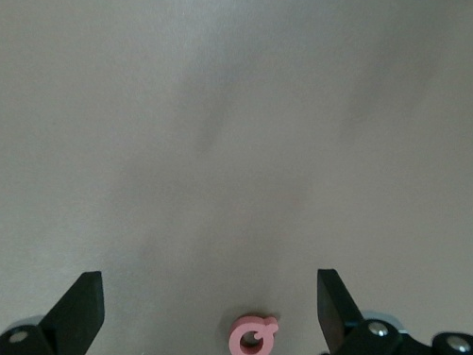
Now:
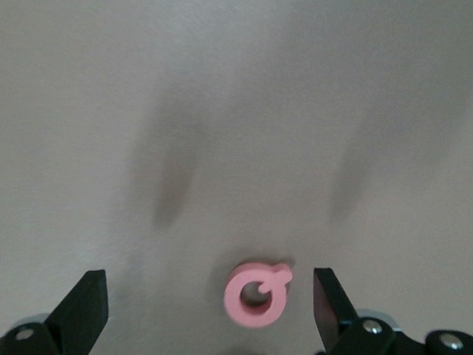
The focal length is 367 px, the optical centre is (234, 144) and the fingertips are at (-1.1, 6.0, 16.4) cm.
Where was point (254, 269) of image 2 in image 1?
[251, 322]
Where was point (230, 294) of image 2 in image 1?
[233, 338]
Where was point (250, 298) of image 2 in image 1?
[247, 341]
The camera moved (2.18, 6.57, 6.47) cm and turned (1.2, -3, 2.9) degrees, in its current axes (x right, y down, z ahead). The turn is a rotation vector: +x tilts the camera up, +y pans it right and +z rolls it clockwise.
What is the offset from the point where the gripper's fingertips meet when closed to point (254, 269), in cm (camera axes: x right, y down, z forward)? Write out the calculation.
Match in image 1: (251, 322)
Lens distortion: small
With the camera's turn undone = (251, 322) rotated by (-1.2, 3, -2.9) degrees = (280, 331)
Parallax in y = 331 - 269 = 62 px
Pixels from centre = 331 - 144 = 187 px
Depth = (focal length · move down - pixels from centre · move ahead) / parallax = (367 · 6.57 - 187 · 6.47) / 62 = (2411.19 - 1209.89) / 62 = 1201.3 / 62 = 19.4 cm
Right of the camera = (x - centre x) · depth / focal length = (254 - 234) · 19.4 / 367 = 1.1 cm
Down from the camera = (y - centre y) · depth / focal length = (269 - 144) · 19.4 / 367 = 6.6 cm
From the fingertips = (right, down, depth) - fingertips = (1.1, 6.6, 19.4) - (-1.1, 6.0, 16.4) = (2.2, 0.6, 3.0) cm
Between the fingers? no
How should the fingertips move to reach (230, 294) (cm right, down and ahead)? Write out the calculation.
Match in image 1: (233, 338)
Lens distortion: small
With the camera's turn undone = (233, 338) rotated by (-1.2, 3, -2.9) degrees = (262, 348)
Parallax in y = 348 - 294 = 54 px
Pixels from centre = 348 - 144 = 204 px
Depth = (focal length · move down - pixels from centre · move ahead) / parallax = (367 · 6.57 - 204 · 6.47) / 54 = (2411.19 - 1319.88) / 54 = 1091.31 / 54 = 20.2 cm
Right of the camera = (x - centre x) · depth / focal length = (230 - 234) · 20.2 / 367 = -0.2 cm
Down from the camera = (y - centre y) · depth / focal length = (294 - 144) · 20.2 / 367 = 8.3 cm
From the fingertips = (right, down, depth) - fingertips = (-0.2, 8.3, 20.2) - (-1.1, 6.0, 16.4) = (0.9, 2.3, 3.8) cm
Between the fingers? no
